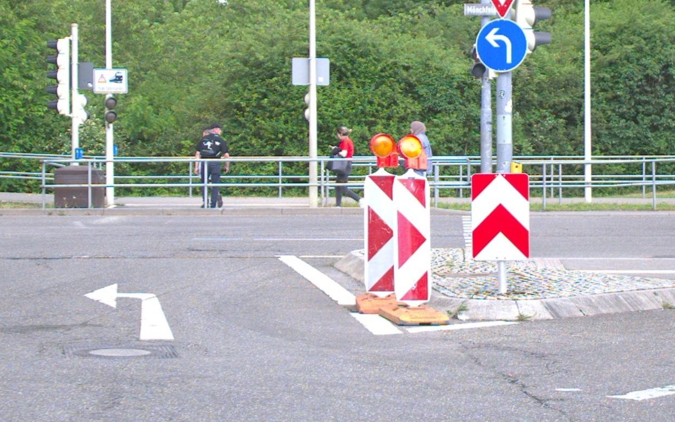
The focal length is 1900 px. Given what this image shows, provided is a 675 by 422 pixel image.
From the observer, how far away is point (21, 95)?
4969 cm

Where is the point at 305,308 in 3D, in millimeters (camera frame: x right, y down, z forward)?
(-287, 860, 16917)

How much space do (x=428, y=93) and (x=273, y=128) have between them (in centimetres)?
414

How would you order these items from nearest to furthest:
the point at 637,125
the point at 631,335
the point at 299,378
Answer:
the point at 299,378
the point at 631,335
the point at 637,125

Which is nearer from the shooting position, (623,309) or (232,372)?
(232,372)

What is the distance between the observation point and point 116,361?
43.5 feet

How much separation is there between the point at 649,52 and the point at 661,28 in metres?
0.85

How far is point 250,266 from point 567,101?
30.9m

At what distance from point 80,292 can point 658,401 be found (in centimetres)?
844

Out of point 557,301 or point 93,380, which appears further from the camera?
point 557,301

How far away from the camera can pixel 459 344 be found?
14354 mm

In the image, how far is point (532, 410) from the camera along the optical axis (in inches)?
429

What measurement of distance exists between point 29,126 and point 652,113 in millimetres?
17077

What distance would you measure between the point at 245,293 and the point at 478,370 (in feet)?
19.5

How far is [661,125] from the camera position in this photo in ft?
173

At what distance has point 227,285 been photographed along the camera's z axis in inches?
762

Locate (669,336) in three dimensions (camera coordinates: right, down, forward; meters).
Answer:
(2.73, 1.02, 15.61)

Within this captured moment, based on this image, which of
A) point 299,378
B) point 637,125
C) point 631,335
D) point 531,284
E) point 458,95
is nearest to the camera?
point 299,378

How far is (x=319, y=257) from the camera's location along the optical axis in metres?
23.2

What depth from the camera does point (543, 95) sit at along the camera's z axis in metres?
50.7

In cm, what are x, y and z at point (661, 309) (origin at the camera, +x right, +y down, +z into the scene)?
(282, 85, 1648)

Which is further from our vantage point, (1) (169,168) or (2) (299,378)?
(1) (169,168)

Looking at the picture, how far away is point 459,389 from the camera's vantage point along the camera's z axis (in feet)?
38.9
